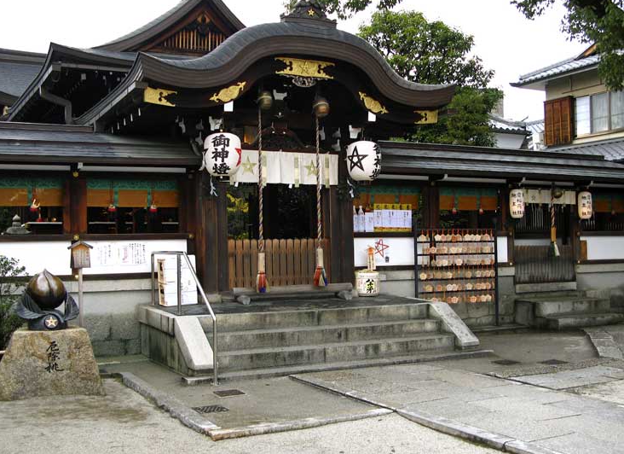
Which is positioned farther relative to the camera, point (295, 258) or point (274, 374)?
point (295, 258)

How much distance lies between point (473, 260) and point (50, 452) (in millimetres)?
10917

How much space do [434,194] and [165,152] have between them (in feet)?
20.6

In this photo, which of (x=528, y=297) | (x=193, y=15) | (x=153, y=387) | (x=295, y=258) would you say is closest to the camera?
(x=153, y=387)

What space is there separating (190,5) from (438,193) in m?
9.10

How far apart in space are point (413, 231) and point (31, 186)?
7918mm

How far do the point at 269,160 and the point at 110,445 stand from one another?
748cm

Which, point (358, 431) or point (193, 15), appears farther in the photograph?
point (193, 15)

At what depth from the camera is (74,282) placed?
1223cm

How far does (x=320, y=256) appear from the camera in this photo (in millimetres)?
13428

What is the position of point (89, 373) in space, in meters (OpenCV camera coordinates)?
(-3.13, 2.05, 9.45)

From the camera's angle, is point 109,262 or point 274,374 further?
point 109,262

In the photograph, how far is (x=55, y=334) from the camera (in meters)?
9.35

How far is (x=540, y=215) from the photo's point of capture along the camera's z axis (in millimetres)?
17565

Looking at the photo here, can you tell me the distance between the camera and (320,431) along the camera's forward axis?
24.4 feet

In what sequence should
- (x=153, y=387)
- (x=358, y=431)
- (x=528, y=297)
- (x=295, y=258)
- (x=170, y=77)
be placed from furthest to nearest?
(x=528, y=297), (x=295, y=258), (x=170, y=77), (x=153, y=387), (x=358, y=431)

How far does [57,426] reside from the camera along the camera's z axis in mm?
7711

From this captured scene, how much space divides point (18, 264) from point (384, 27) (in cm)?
1885

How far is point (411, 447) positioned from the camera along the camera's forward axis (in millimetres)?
6835

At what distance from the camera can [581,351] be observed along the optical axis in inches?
501

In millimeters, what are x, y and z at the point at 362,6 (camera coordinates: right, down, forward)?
(1044, -4542, 14096)

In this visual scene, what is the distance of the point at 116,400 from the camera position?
9.16 m

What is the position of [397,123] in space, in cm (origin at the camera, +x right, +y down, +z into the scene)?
(182, -220, 1452)
